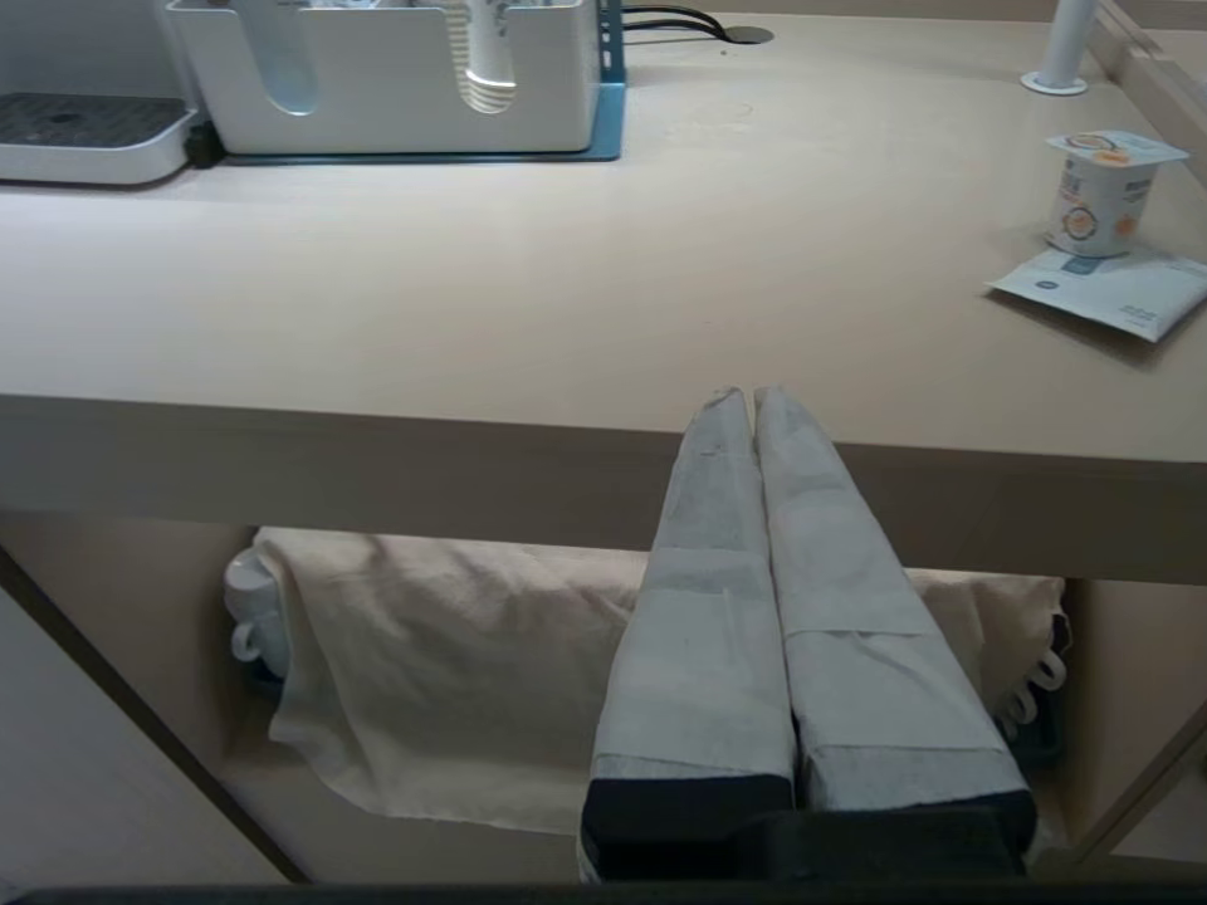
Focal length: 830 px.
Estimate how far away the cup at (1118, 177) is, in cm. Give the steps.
Physical size ≈ 7.5 cm
Endpoints: (1118, 131), (1118, 254)
Size in the image = 254 − 131 = 123 px
Distance from the camera = focal length × physical size ÷ size in the image = 830 × 7.5 ÷ 123 = 50.6 cm
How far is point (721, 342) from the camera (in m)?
0.45
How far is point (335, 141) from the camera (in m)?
0.60
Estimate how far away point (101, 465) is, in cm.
45.3
